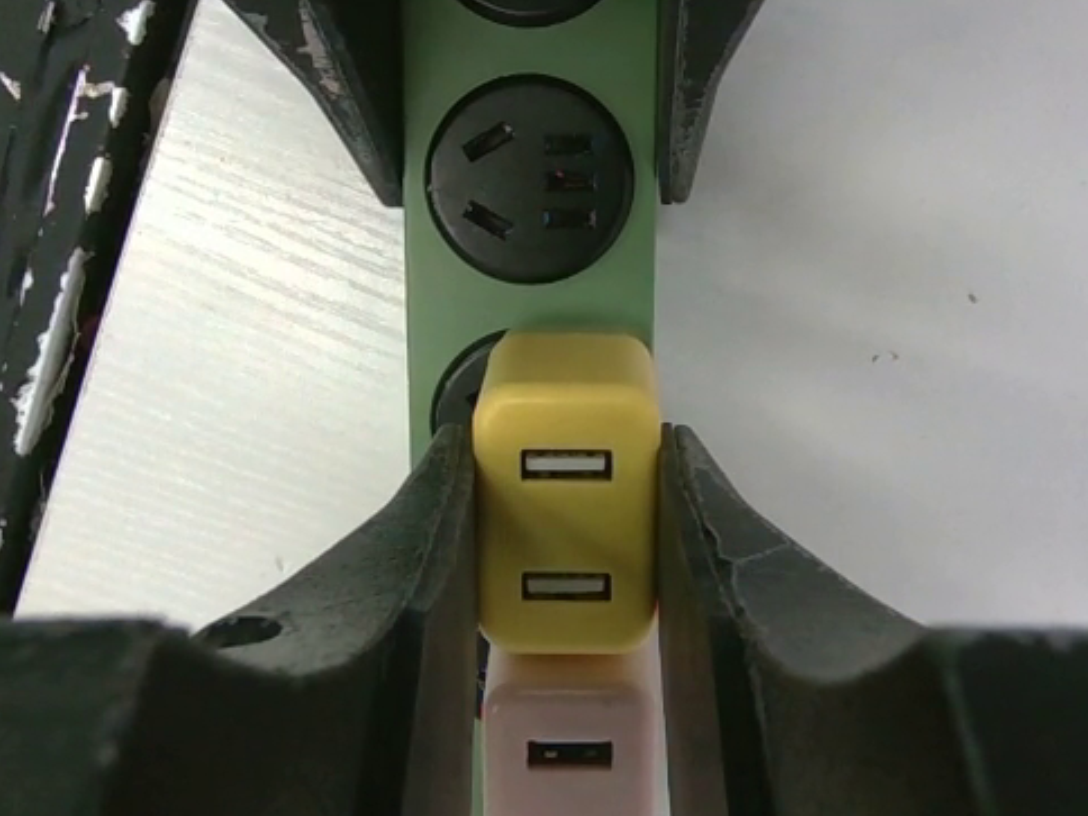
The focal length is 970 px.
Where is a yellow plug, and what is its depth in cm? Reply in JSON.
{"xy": [569, 396], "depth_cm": 13.1}
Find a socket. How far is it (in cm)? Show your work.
Location: (529, 156)
Edges: (530, 75), (530, 284)
Apparent size = 284 − 75 = 209 px
Physical size ≈ 3.6 cm
Distance from the camera = focal length × physical size ÷ apparent size = 970 × 3.6 ÷ 209 = 16.7 cm
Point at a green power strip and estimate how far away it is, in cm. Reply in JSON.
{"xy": [596, 50], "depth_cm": 16.5}
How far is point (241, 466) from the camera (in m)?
0.212
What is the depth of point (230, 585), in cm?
21.7
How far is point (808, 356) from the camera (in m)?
0.211
